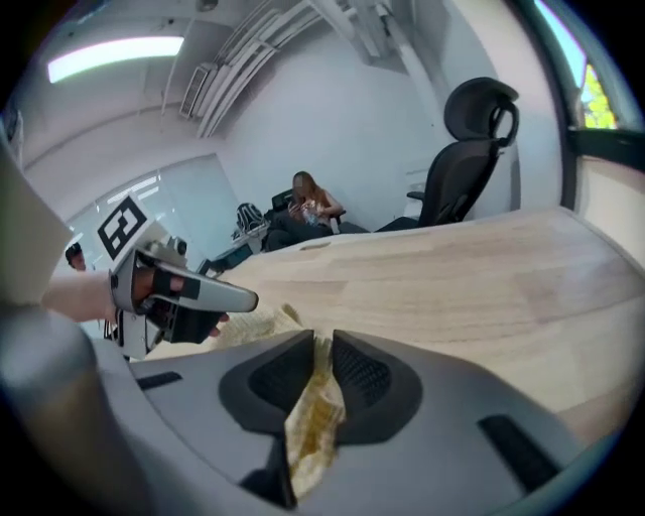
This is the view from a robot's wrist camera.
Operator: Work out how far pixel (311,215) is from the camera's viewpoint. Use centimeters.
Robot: Approx. 128.6 centimeters
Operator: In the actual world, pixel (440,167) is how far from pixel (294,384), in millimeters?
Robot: Approx. 399 millimeters
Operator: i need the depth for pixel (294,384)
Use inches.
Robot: Approx. 2.9 inches
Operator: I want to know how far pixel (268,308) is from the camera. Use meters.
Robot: Approx. 0.249 meters
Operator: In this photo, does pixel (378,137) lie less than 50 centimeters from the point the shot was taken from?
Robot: No
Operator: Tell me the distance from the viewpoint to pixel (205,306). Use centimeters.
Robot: Approx. 11.6 centimeters
